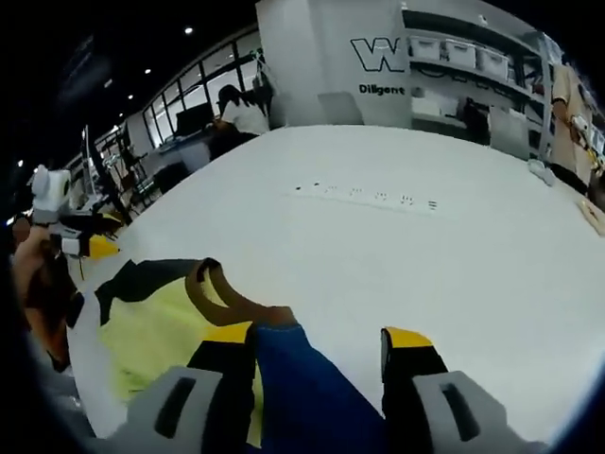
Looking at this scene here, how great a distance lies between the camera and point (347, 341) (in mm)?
147

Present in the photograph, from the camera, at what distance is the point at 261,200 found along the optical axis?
341 millimetres

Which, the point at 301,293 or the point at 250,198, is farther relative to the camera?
the point at 250,198

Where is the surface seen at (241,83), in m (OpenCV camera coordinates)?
(-1.277, -2.716, 2.575)

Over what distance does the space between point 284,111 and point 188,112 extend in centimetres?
148.0

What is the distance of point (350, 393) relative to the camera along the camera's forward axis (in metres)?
0.108

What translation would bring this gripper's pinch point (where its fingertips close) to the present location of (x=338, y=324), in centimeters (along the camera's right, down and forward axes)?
(1.0, 2.0, 3.2)

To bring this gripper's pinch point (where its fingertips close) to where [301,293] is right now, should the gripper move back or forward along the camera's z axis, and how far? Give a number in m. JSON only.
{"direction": "forward", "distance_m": 0.062}

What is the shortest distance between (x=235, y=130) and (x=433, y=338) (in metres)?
1.997

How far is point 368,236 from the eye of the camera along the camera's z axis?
0.236 metres

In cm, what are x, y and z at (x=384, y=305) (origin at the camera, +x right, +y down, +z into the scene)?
(6.4, 6.2, 16.6)

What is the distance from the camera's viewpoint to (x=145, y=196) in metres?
2.729

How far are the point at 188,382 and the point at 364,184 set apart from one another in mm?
346

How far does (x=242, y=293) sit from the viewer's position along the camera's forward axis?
0.643ft

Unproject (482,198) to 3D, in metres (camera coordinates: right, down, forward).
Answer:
(0.312, -0.073, 0.266)

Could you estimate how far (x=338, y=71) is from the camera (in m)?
1.722

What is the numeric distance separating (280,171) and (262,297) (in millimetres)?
321

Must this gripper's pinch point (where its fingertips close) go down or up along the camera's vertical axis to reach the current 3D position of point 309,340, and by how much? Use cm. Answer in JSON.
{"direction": "down", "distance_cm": 3.2}

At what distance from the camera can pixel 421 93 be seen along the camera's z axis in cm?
132.3

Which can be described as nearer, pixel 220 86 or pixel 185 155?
pixel 185 155

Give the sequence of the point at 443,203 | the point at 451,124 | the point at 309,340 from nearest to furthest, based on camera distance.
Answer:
1. the point at 309,340
2. the point at 443,203
3. the point at 451,124

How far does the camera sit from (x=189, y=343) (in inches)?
5.76

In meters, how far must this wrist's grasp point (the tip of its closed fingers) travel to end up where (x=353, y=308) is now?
0.049

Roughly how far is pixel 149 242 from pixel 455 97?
2695mm

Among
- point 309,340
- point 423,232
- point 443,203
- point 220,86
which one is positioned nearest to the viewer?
point 309,340

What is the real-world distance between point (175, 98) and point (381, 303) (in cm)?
569.9

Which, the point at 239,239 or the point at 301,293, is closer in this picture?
the point at 301,293
